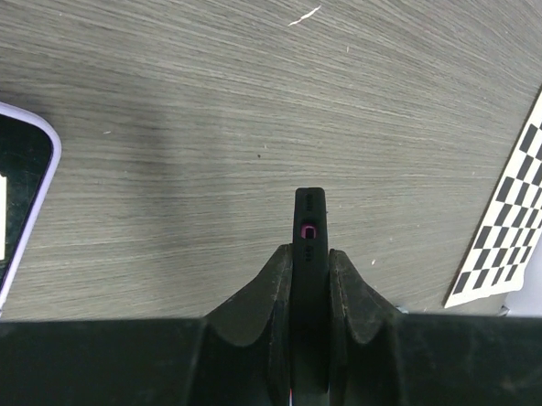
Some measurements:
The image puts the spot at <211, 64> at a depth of 20.9 cm.
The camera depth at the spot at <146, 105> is 19.9 cm.
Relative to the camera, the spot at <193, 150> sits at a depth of 22.4 cm.
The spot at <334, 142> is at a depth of 28.4 cm.
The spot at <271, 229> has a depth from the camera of 28.2 cm.
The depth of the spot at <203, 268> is 26.1 cm.
